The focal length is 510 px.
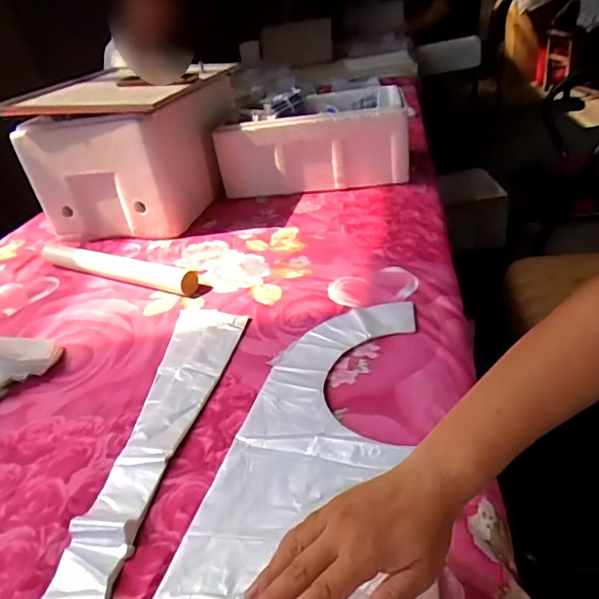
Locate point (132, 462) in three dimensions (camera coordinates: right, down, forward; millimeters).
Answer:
(-165, 161, 498)

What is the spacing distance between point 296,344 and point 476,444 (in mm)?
313

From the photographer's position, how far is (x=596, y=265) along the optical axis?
3.126 ft

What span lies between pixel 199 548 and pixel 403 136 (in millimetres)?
794

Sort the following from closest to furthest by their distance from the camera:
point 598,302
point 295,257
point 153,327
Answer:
1. point 598,302
2. point 153,327
3. point 295,257

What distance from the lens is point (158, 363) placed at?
65.3 cm

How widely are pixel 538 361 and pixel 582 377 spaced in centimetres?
3.0

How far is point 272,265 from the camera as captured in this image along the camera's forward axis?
2.678 feet

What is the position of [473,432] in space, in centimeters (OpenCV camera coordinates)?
(12.0, 9.2, 35.0)

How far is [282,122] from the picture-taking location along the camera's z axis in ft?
3.19

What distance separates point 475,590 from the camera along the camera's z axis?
36.5 cm

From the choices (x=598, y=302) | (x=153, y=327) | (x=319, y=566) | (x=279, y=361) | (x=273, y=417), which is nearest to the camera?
(x=319, y=566)

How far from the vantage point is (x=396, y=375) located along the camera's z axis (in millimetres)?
563

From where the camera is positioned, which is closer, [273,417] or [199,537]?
[199,537]

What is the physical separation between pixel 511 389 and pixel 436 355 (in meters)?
0.23

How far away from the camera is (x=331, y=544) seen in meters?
0.32

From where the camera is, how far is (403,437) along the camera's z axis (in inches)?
19.26

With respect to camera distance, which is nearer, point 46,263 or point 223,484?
point 223,484

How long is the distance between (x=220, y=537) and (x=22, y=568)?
0.552 feet

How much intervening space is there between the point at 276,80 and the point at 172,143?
4.321 ft

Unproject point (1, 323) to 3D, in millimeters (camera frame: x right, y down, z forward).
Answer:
(-456, 36, 773)

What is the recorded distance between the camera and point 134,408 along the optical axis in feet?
1.90

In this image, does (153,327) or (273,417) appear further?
(153,327)
